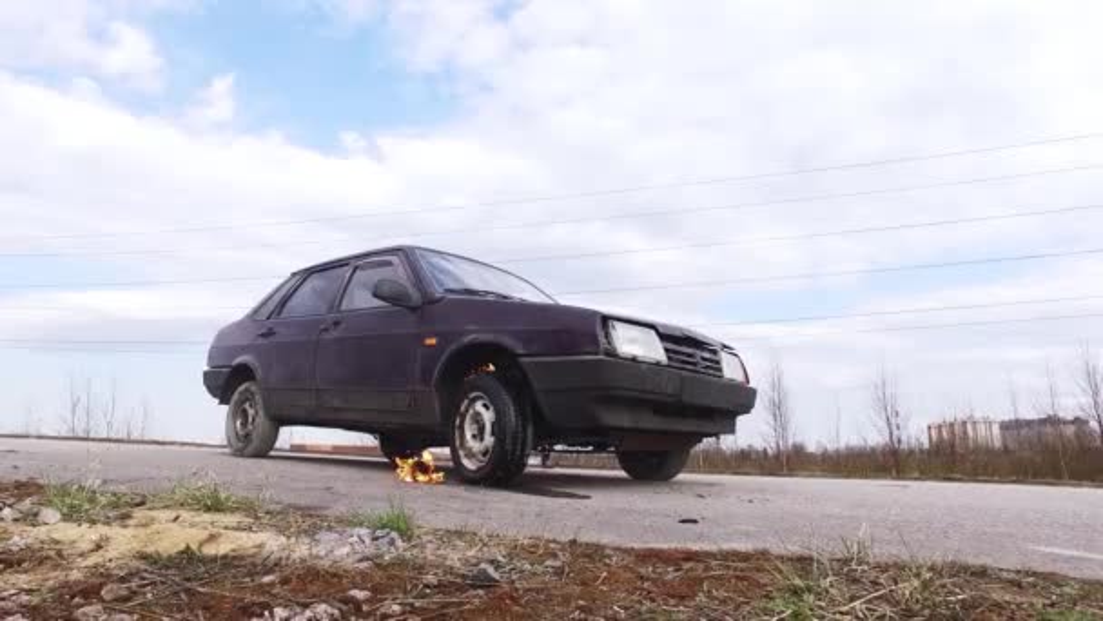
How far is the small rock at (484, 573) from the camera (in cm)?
264.1
